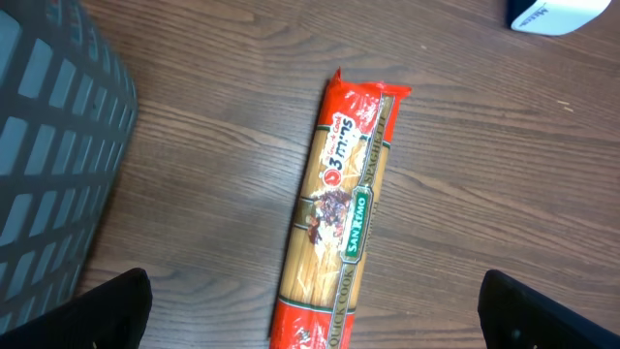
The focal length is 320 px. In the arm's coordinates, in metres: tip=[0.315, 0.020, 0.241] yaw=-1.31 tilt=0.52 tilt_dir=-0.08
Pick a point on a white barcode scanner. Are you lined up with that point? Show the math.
White barcode scanner: pixel (547, 17)
Going straight down, the gripper lands at: (266, 213)
Error right in the image ≈ 0.324 m
Error up in the image ≈ 0.231 m
Image right, in the arm's axes = (cos(yaw), sin(yaw)) = (cos(-1.31), sin(-1.31)) = (0.258, -0.966)
Image up, in the arm's axes = (-sin(yaw), cos(yaw)) = (0.966, 0.258)
Move = error right · image right + error up · image up = 0.324 · (0.258, -0.966) + 0.231 · (0.966, 0.258) = (0.307, -0.253) m
Target = tip + move = (0.315, 0.020) + (0.307, -0.253) = (0.622, -0.233) m
Length of the move = √(0.307² + (-0.253)²) = 0.398 m
Lined up (within 0.02 m)? 0.398 ≥ 0.02, so no
